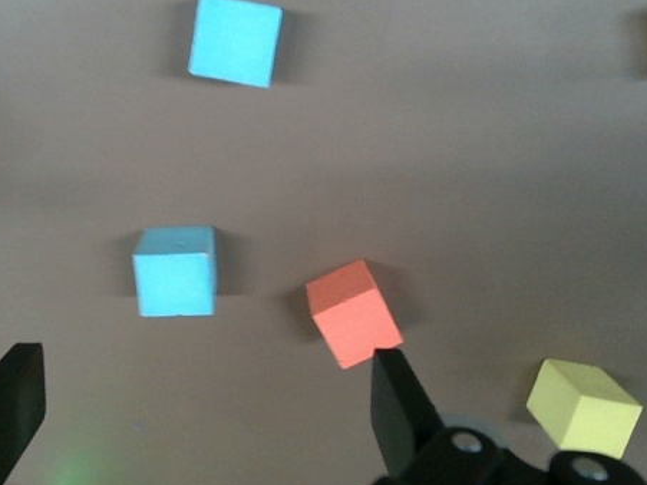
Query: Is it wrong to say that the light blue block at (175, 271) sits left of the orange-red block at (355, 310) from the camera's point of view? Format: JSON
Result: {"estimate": "no"}
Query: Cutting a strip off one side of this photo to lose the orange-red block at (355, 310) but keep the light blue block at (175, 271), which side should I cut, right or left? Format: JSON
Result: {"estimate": "right"}
